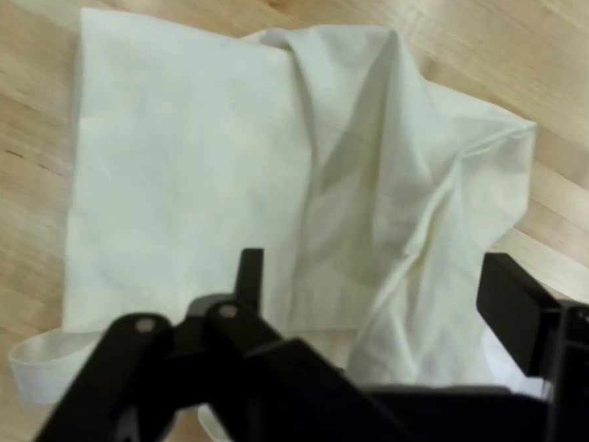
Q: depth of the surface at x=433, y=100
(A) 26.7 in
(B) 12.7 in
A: B
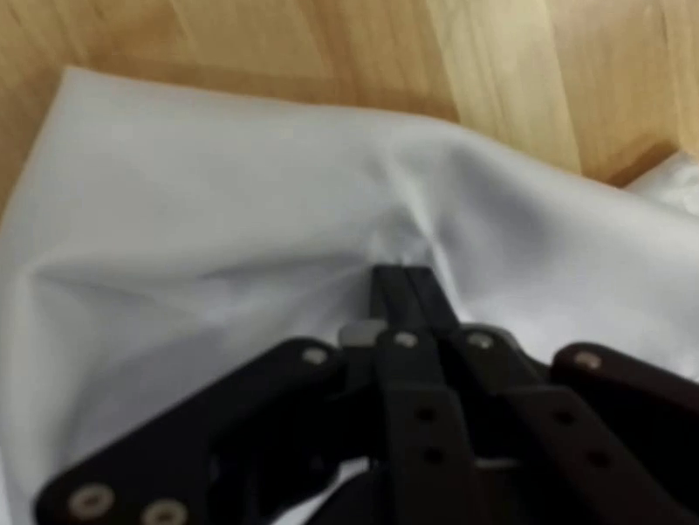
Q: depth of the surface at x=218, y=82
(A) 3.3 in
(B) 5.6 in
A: B
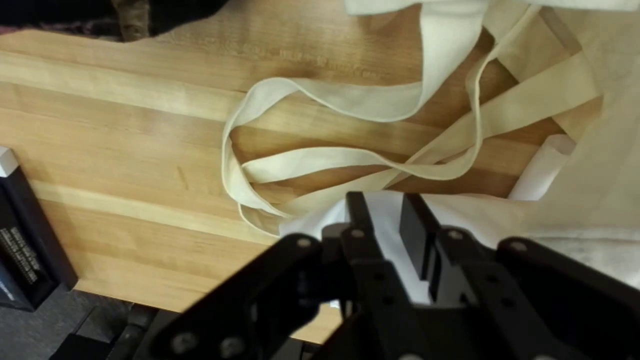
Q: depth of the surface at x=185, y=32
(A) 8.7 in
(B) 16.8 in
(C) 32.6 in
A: A
